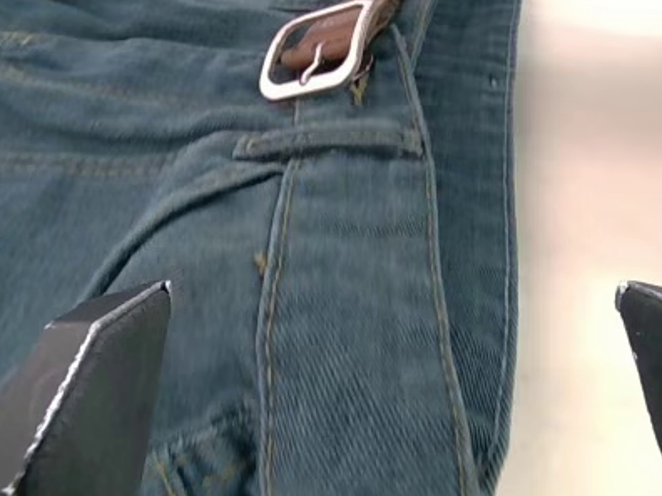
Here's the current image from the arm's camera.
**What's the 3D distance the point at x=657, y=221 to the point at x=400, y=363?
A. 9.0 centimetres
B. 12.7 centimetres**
B

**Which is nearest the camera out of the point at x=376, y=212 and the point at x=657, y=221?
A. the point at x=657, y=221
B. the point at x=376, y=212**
B

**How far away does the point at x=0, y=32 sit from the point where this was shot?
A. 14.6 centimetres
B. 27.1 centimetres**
B

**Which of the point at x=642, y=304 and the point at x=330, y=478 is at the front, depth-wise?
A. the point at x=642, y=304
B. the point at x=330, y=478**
A

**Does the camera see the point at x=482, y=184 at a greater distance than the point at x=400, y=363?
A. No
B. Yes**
B

